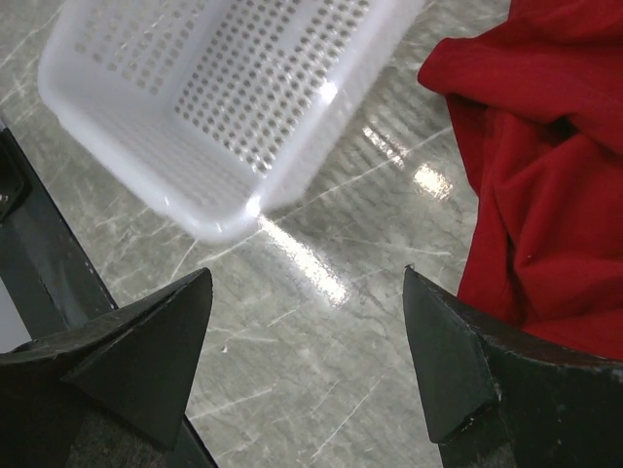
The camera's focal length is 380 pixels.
Q: what sideways move puts the gripper in line with the basket at pixel 215,104 (cm)? A rough figure will do. Answer in JSON. Positive means right.
A: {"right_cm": -10}
Q: Would the basket at pixel 215,104 remain out ahead of the end effector after it moves 40 cm forward? Answer in JSON.
A: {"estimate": false}
